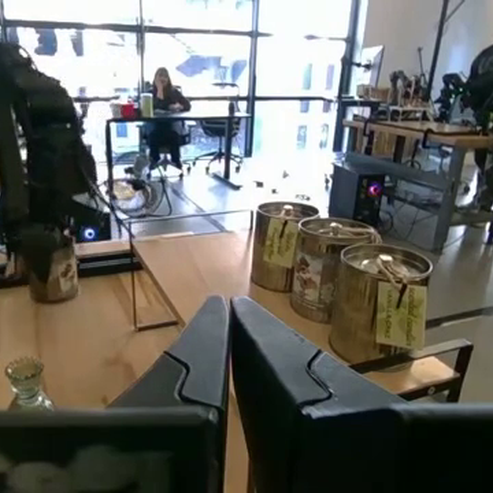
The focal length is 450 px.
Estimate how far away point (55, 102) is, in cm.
61.3
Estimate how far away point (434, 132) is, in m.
2.981
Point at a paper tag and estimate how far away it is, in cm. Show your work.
Location: (399, 317)
Endpoints: (398, 346), (402, 294)
Size in pixels = √((402 − 398)² + (346 − 294)²) = 52 px
Physical size ≈ 4.2 cm
Distance = focal length × physical size / size in pixels = 450 × 4.2 / 52 = 36.3 cm
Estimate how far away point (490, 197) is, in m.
3.330
